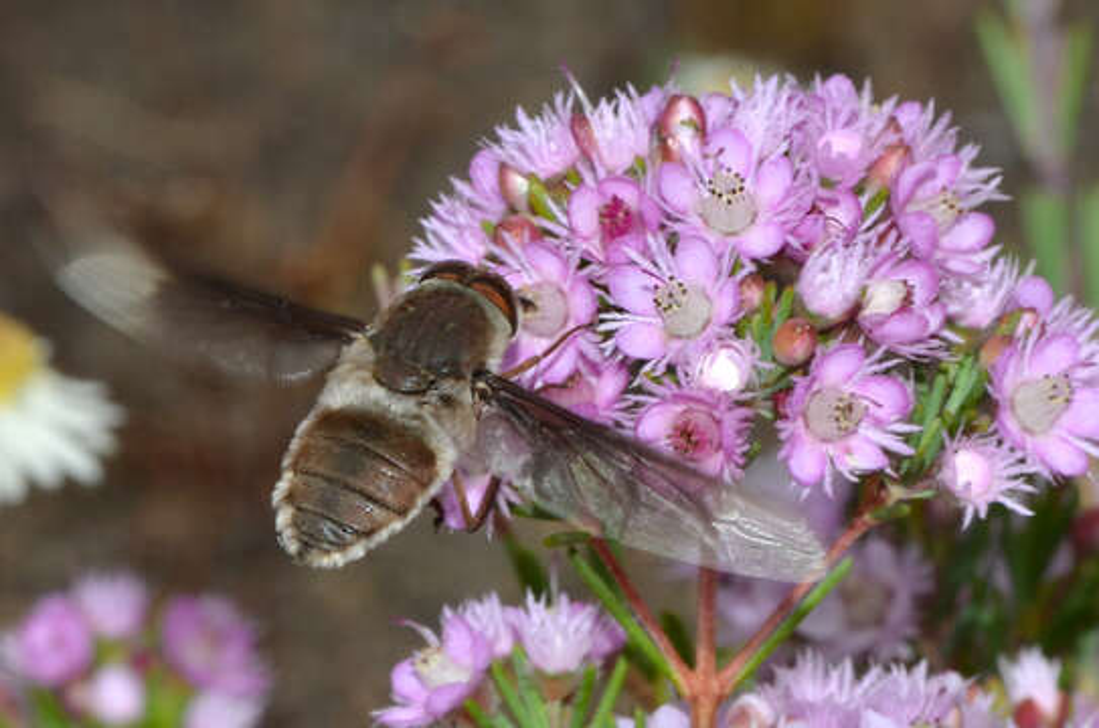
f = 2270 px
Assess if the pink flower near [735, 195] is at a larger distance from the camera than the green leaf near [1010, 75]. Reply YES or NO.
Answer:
NO.
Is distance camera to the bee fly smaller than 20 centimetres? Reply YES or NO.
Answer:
YES.
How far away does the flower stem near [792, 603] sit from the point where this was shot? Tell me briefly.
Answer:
About 8.6 centimetres.
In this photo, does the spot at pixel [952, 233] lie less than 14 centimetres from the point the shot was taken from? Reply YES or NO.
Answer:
YES.
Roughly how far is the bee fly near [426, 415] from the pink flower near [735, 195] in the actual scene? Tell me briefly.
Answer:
Looks like 1.6 centimetres.
